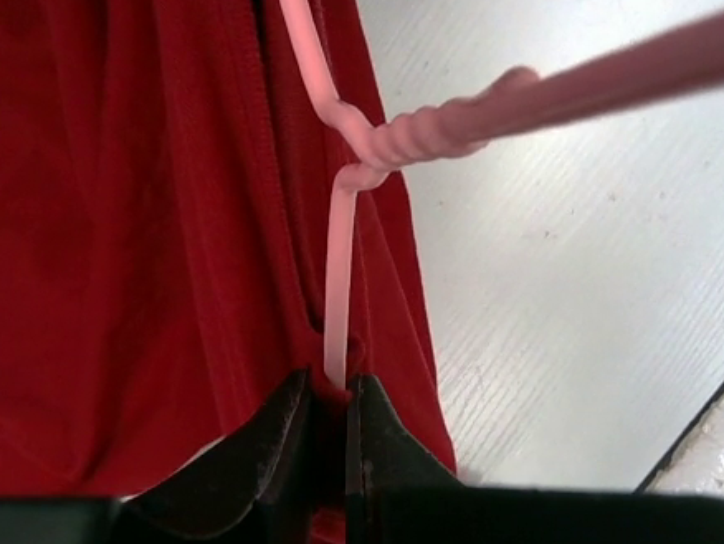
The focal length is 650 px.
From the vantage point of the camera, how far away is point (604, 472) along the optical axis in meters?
0.328

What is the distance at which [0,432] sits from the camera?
11.66 inches

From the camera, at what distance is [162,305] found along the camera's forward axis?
295mm

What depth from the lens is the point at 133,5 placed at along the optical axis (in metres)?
0.274

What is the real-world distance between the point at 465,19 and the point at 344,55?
61 mm

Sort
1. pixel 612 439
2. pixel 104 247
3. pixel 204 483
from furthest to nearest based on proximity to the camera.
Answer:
pixel 612 439 > pixel 104 247 > pixel 204 483

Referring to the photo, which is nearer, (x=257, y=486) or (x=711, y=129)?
(x=257, y=486)

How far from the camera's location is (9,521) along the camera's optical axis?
0.032 m

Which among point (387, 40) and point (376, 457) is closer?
point (376, 457)

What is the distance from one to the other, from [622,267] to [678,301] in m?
0.035

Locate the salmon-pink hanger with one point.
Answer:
(402, 143)

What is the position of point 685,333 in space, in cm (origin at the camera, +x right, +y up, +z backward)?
(16.2, -3.1, -32.4)

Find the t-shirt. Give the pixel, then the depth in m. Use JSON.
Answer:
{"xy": [47, 187], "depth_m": 0.294}

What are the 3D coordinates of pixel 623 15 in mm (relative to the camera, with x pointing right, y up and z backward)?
(121, 118, -307)

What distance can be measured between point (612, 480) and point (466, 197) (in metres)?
0.165

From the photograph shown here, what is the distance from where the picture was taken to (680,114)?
1.024ft

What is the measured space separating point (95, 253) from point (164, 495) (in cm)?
23.9

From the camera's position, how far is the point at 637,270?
319mm

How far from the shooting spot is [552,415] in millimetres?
323
